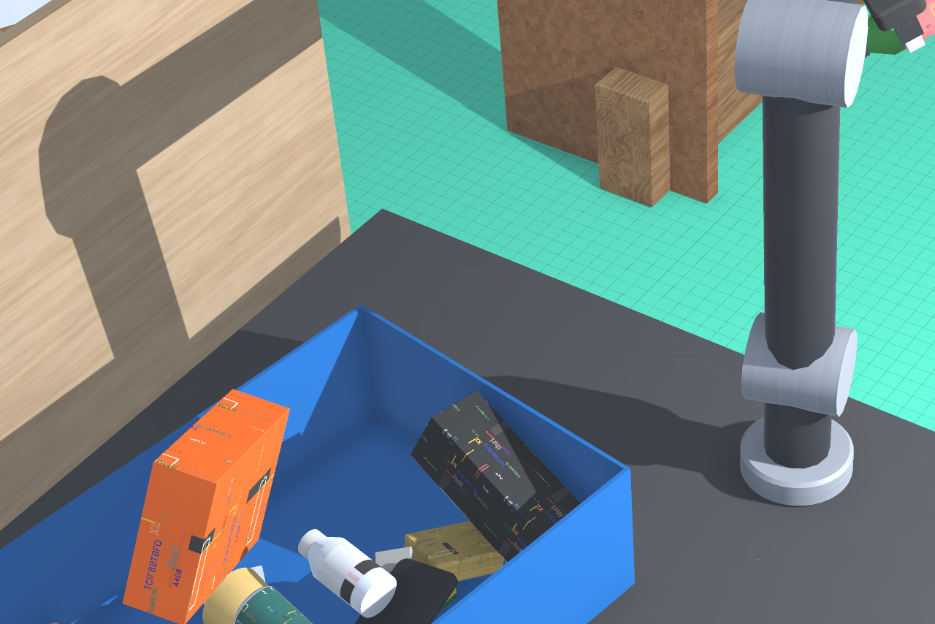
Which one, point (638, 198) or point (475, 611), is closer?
point (475, 611)

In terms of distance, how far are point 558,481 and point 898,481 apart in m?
0.40

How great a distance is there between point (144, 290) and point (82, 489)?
0.891ft

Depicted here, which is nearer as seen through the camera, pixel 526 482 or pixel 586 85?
pixel 526 482

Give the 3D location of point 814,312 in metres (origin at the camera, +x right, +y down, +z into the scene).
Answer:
(0.351, 0.000, 2.106)

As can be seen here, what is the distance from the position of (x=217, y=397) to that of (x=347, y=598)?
481 millimetres

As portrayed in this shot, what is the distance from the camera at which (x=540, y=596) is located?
2.07 metres

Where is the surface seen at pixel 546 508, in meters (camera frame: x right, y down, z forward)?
(0.081, 0.202, 2.134)

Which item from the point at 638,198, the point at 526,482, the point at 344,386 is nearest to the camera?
the point at 526,482

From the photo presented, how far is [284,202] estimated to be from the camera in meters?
2.68

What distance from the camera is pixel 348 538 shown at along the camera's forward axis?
2275 mm

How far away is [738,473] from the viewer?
230.9 centimetres

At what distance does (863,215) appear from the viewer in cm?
364.9

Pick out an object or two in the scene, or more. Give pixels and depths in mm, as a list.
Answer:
- box (204, 505): 1961 mm

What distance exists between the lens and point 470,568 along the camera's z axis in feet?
7.08

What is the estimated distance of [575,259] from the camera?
11.872 feet

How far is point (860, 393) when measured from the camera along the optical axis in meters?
3.31

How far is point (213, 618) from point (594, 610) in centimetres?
39.2
